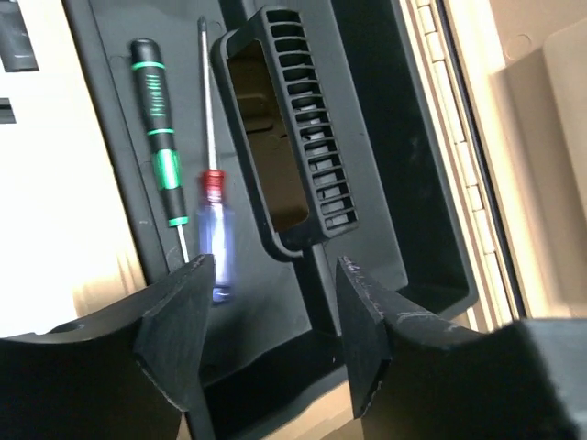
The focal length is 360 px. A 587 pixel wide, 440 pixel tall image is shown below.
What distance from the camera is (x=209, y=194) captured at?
198 mm

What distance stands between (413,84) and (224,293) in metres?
0.183

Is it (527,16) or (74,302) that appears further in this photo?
(527,16)

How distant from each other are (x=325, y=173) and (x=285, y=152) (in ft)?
0.081

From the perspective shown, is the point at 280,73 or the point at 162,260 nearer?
the point at 162,260

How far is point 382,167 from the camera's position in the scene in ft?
0.894

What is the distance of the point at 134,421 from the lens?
7.7 cm

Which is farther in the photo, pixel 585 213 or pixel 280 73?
pixel 585 213

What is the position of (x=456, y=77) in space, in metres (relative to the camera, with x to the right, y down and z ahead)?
(0.116, -0.100, 0.245)

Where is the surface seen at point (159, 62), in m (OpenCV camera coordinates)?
(-0.071, -0.090, 0.199)

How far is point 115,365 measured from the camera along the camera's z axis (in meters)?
0.066

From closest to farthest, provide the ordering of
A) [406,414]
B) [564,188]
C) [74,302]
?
[406,414] → [74,302] → [564,188]

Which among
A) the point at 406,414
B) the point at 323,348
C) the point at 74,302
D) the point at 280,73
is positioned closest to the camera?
the point at 406,414

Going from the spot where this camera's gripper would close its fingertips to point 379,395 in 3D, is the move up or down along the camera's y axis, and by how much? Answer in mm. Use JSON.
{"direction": "down", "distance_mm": 21}

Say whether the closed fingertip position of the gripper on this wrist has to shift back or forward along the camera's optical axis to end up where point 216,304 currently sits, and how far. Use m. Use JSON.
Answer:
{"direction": "forward", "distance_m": 0.055}

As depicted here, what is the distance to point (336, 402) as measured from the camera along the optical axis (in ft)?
0.870

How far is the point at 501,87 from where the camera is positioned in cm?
25.1

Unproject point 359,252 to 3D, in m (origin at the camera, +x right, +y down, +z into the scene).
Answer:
(0.053, 0.021, 0.259)

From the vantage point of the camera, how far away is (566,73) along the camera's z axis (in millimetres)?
213

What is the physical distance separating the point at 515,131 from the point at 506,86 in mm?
33

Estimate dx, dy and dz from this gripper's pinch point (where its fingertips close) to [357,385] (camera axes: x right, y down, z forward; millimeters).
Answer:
(26, 30, -47)

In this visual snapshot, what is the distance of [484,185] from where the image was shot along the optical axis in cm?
24.7

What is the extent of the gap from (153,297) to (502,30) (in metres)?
0.285

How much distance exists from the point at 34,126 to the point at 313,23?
205 mm

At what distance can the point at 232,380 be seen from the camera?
19.7cm

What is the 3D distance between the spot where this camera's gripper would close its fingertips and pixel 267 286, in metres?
0.075

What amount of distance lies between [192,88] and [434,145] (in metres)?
0.161
